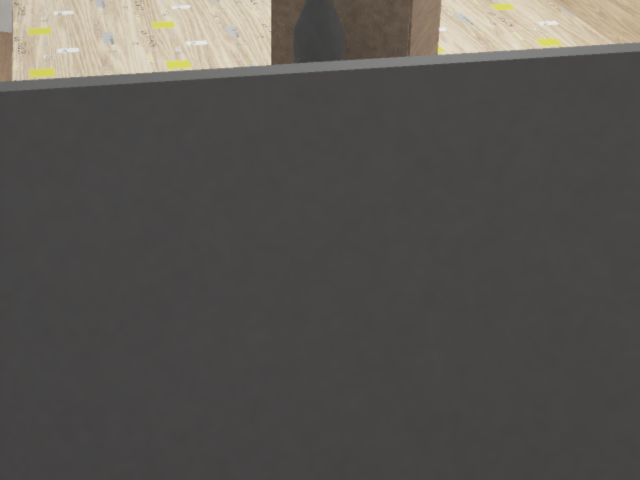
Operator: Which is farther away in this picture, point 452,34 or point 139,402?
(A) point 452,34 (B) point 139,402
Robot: A
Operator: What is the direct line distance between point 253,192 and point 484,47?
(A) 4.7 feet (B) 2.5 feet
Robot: A
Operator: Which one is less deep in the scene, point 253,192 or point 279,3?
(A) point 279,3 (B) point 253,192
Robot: B
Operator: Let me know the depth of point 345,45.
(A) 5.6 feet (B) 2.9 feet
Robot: A
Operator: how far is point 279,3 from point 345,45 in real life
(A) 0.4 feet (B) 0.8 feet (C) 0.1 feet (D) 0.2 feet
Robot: A
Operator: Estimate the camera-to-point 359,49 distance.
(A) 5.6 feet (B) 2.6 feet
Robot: A
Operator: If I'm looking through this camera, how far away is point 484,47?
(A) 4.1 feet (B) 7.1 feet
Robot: B
